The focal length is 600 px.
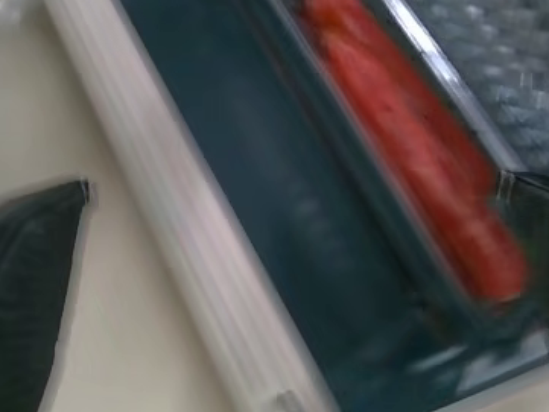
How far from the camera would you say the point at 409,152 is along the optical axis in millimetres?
195

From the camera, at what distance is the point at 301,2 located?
8.38 inches

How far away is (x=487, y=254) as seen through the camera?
0.615ft

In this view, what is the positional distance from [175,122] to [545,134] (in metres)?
0.16

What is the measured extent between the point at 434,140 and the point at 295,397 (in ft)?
0.31

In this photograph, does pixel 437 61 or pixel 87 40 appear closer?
pixel 87 40

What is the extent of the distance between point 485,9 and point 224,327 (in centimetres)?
19.4

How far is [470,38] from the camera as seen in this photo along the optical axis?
0.915 feet

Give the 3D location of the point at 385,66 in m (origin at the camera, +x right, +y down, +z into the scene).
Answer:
(0.039, -0.049, 0.208)

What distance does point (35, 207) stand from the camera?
8.1 centimetres

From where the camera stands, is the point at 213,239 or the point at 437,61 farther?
the point at 437,61

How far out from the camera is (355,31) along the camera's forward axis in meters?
0.21

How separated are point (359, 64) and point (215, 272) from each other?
0.08 meters

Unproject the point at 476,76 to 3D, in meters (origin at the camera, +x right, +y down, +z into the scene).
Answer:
(0.094, -0.060, 0.276)

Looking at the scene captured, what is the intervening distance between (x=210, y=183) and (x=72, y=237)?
0.10 m

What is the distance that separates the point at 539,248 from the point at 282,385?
109 millimetres

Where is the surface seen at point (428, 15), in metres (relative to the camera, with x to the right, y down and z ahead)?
(0.076, -0.094, 0.290)

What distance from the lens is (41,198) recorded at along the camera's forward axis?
87 millimetres

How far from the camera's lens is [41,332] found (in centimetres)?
7.9

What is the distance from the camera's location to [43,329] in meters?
0.08
